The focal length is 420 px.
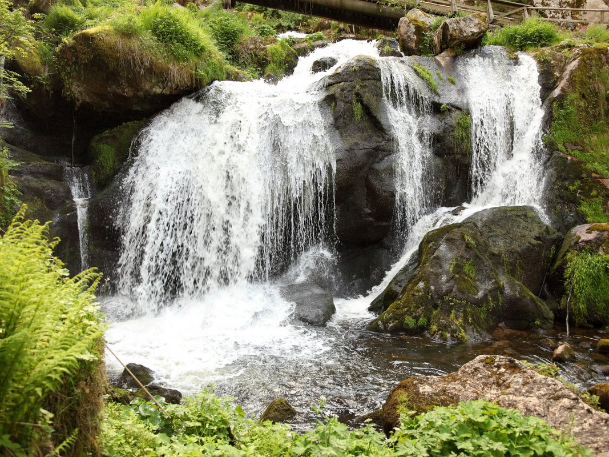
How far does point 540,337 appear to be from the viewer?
312 inches

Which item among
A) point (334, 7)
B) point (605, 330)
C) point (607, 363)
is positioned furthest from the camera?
point (334, 7)

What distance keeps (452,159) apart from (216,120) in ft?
22.1

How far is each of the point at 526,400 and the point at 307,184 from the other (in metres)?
8.02

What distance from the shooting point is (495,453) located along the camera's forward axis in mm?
3012

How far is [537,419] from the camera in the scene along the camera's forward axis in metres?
3.22

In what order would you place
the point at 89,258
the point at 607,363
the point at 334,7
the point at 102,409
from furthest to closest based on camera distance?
the point at 334,7
the point at 89,258
the point at 607,363
the point at 102,409

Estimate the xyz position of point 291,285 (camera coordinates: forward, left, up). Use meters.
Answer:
(10.18, 0.31, -1.36)

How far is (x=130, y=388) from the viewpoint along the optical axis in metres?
5.90

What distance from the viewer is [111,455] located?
292 cm

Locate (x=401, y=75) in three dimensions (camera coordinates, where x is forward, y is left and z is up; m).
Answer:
(12.19, -2.80, 4.42)

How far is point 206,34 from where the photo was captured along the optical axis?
12.9 meters

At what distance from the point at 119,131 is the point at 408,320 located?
9.32 metres

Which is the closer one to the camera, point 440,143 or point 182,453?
point 182,453

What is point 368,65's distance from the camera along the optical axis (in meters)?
11.8

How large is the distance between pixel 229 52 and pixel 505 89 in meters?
9.38

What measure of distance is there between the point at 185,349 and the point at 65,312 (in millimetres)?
5074

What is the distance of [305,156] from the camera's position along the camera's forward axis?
1134 centimetres

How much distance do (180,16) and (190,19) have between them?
49 cm

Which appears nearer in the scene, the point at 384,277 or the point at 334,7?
the point at 384,277

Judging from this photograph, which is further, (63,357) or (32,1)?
(32,1)

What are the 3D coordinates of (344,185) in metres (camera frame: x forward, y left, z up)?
(11.28, -1.07, 1.13)

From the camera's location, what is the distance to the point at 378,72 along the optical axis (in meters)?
11.8
